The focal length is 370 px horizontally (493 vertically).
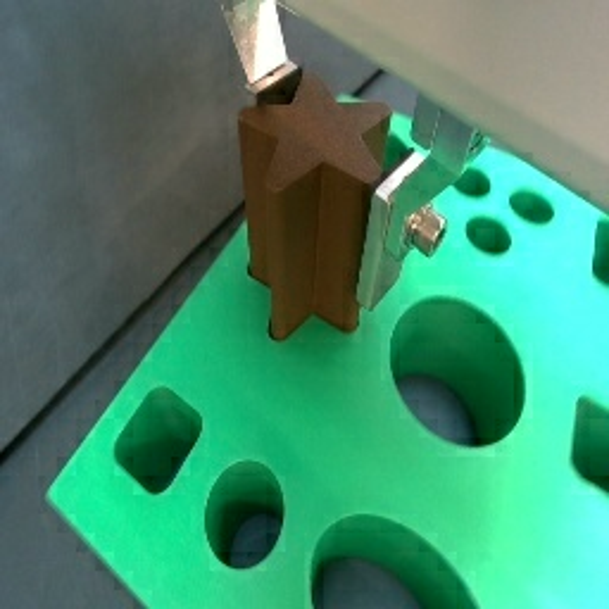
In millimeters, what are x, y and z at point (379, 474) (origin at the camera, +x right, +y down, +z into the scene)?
(30, 45, 134)

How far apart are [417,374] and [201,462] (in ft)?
0.39

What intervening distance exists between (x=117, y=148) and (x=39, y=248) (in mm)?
61

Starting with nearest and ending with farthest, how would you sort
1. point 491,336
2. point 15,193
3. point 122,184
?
point 491,336 → point 15,193 → point 122,184

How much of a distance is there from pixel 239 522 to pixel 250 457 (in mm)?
34

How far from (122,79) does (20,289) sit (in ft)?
0.35

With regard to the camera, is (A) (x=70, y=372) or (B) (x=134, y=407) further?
(A) (x=70, y=372)

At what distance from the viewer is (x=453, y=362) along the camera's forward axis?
19.1 cm

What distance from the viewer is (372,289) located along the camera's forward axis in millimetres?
125

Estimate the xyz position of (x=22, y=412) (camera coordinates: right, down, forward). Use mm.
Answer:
(-144, 41, 193)

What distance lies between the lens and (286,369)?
0.16 m

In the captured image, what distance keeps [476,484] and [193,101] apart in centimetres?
23.1

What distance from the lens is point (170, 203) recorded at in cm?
23.9

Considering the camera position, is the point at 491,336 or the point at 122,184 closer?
the point at 491,336

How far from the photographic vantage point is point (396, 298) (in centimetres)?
17.2

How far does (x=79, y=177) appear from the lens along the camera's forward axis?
8.14 inches

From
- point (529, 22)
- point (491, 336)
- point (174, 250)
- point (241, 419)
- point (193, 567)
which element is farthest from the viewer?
point (174, 250)

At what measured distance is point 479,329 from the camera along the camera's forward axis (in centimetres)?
17.3

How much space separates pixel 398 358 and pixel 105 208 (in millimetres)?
176

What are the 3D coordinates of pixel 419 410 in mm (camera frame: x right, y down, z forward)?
(63, 40, 192)

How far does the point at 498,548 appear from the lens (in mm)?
122

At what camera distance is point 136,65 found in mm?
224

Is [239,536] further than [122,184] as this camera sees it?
No
